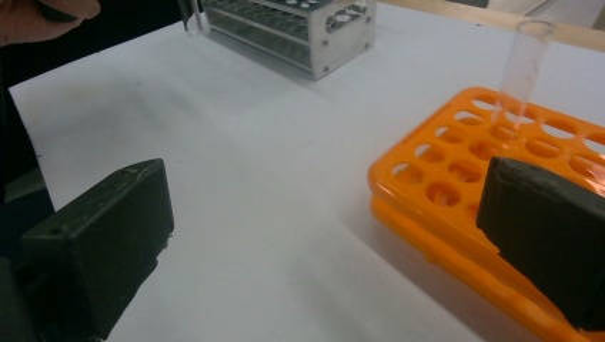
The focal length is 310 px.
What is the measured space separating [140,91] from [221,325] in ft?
1.028

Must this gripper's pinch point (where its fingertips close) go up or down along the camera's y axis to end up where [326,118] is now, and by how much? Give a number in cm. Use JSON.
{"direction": "up", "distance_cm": 5.6}

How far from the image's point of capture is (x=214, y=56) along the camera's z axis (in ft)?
1.380

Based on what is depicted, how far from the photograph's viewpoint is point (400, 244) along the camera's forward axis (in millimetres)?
202

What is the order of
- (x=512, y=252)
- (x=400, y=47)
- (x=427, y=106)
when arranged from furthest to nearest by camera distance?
(x=400, y=47)
(x=427, y=106)
(x=512, y=252)

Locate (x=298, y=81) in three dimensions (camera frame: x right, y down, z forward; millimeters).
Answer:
(-4, -101, 351)

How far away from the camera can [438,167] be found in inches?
7.03

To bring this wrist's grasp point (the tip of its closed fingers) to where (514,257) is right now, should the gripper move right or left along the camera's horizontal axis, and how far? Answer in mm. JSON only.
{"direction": "right", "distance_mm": 43}

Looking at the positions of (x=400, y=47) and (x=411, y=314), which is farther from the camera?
(x=400, y=47)

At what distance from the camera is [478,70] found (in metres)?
0.325

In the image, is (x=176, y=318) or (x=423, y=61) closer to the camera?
(x=176, y=318)

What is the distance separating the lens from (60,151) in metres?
0.315

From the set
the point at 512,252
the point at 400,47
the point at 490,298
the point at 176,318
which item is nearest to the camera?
the point at 512,252

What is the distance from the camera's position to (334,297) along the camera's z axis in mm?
184

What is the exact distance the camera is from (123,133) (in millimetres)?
324

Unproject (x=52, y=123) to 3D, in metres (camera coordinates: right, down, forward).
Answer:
(-0.288, -0.055, 0.355)

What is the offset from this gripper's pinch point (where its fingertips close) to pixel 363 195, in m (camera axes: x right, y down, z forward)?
(0.037, 0.012, 0.119)

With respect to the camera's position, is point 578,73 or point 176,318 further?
point 578,73

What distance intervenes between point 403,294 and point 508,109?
12.5cm

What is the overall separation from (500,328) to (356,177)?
13.0 cm

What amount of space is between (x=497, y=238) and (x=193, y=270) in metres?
0.183

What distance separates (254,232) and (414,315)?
114 millimetres

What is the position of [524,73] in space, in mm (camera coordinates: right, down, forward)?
(114, -50, 157)

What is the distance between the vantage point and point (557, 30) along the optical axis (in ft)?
1.308

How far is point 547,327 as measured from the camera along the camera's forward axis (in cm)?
13.8

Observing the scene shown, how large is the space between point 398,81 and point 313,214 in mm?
188

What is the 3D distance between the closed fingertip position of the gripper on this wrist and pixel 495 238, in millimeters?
54
